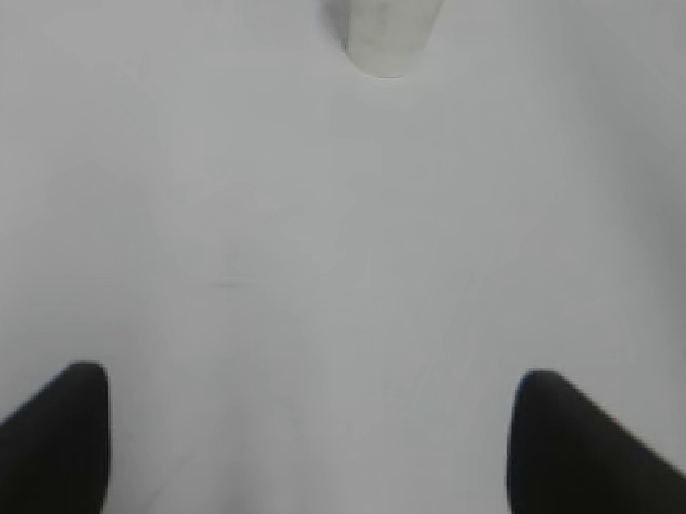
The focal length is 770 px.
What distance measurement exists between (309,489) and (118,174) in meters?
0.205

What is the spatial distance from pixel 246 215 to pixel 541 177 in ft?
0.598

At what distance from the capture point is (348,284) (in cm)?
40.9

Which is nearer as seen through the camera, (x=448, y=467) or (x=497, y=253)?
(x=448, y=467)

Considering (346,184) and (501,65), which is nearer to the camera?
(346,184)

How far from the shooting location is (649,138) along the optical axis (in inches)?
20.02

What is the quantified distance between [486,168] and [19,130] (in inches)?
10.98

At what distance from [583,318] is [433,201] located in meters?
0.104

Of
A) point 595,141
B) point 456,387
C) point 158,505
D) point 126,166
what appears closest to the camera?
point 158,505

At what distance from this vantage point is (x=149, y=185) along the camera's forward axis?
1.408ft

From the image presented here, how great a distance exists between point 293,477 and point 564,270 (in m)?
0.191

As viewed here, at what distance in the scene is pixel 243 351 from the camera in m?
0.377

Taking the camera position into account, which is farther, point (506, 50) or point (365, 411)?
point (506, 50)

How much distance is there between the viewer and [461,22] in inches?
21.98

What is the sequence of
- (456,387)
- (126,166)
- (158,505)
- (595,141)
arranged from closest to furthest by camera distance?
1. (158,505)
2. (456,387)
3. (126,166)
4. (595,141)

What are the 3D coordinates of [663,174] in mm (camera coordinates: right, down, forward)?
(199, -52, 490)

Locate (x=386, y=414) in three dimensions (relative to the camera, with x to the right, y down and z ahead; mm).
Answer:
(20, 73, 369)

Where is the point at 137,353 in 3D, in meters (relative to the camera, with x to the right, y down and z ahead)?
(-0.098, 0.046, 0.368)

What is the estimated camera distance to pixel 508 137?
0.492 metres

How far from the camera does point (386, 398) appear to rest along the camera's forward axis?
373mm

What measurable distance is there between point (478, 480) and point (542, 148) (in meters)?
0.225

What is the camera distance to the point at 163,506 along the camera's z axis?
33.0 centimetres

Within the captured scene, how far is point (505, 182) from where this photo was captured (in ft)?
1.534
